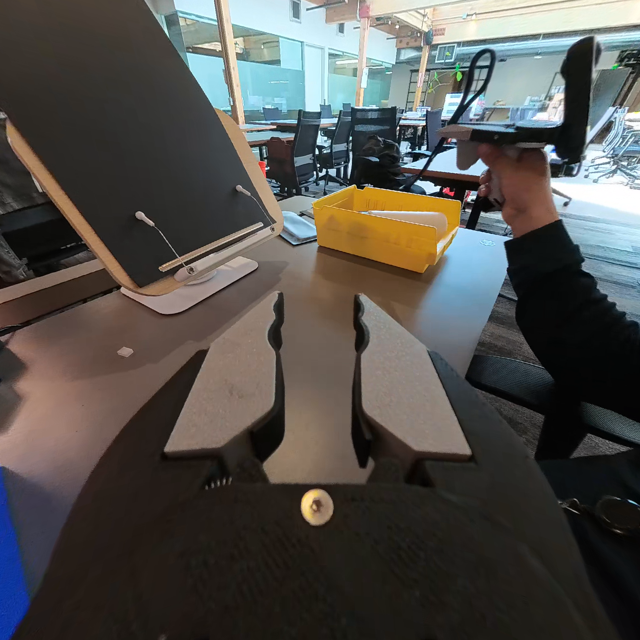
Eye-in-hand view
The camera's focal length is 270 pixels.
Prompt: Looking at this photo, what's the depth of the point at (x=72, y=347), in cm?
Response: 38.5 cm

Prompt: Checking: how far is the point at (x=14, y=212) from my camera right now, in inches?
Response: 50.2 in

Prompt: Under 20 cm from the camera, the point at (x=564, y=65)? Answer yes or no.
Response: no

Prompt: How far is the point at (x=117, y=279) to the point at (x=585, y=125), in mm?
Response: 605 mm

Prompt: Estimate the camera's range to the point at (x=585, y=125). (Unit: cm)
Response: 33.1 cm

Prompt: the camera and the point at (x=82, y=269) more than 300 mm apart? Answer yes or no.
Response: yes

